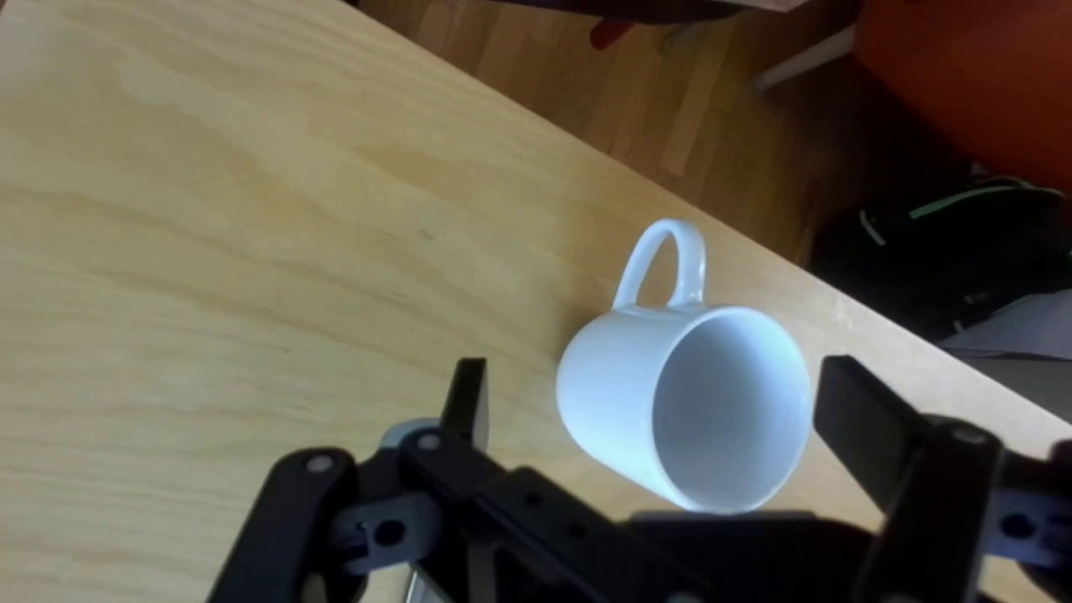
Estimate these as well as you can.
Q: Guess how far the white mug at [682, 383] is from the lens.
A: 313 mm
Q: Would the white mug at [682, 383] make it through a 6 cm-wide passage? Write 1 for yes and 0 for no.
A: 0
